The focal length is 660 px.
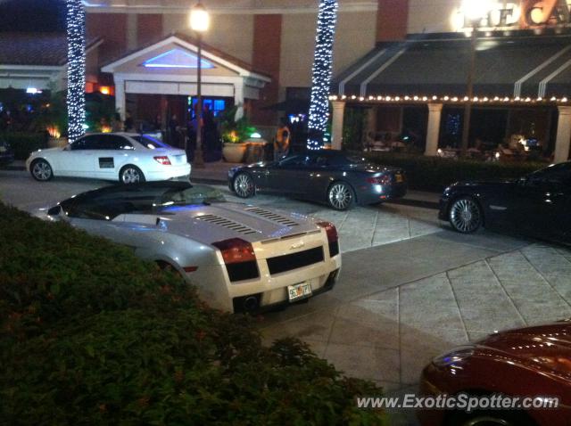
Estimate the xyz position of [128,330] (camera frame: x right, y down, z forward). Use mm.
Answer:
(-772, 578, 3270)

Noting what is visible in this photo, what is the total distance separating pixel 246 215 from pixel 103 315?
12.0ft

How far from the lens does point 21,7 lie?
34.5m

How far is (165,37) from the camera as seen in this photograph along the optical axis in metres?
26.6

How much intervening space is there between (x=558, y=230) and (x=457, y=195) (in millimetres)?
1954

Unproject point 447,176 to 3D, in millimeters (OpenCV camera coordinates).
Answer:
(4178, -932, 17109)

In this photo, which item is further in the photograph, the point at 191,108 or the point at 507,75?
the point at 191,108

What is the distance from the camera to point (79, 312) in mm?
3811

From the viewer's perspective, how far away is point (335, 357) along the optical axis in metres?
5.86

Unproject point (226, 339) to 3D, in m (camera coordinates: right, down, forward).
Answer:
(-0.31, 0.66, 3.44)

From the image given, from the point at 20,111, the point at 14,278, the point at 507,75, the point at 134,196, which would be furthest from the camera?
the point at 20,111

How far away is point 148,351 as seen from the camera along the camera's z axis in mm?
3012

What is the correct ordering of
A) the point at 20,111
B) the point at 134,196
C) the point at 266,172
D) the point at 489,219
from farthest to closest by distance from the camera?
the point at 20,111 > the point at 266,172 > the point at 489,219 > the point at 134,196

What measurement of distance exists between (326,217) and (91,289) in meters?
9.74

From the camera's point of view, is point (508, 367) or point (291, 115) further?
point (291, 115)

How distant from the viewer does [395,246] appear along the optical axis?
10766 millimetres

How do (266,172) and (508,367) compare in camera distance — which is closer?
(508,367)

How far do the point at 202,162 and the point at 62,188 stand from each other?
6730 mm

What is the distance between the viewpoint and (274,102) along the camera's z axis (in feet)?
96.1

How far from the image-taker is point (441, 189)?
1739cm

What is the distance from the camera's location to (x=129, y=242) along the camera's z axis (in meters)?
6.77

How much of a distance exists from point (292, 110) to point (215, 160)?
3.89 meters

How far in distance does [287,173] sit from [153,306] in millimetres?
11401
